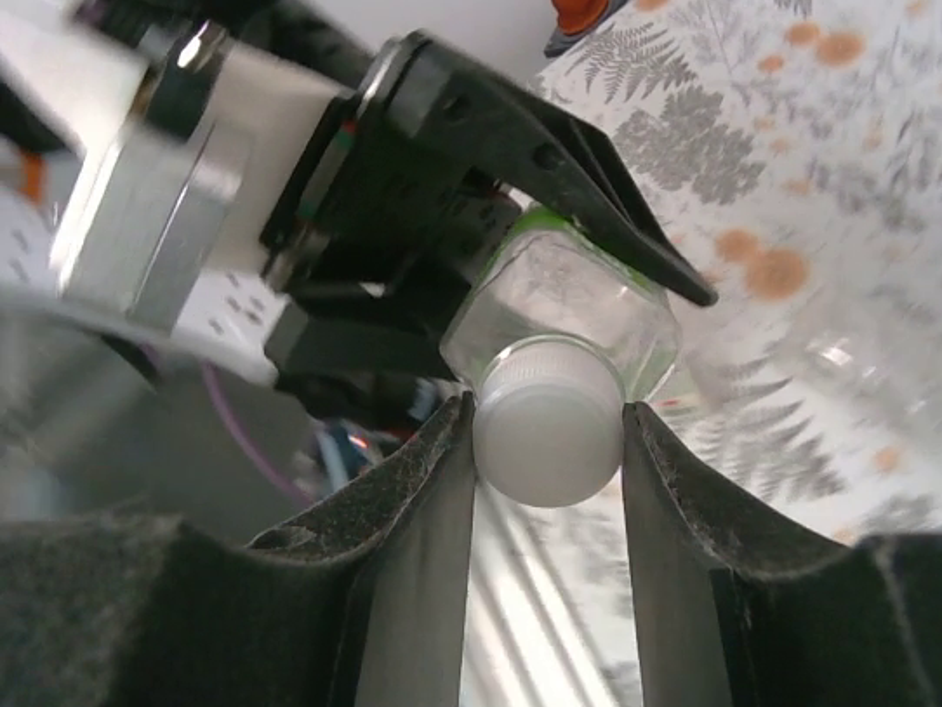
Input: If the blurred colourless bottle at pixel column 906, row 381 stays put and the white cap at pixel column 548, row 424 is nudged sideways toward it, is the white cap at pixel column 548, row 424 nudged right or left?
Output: right
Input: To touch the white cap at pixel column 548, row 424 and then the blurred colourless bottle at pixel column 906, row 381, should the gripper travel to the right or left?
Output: right
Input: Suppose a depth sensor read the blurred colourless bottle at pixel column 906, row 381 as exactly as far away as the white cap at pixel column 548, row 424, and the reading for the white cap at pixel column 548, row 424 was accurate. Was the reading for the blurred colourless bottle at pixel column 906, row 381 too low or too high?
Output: too low
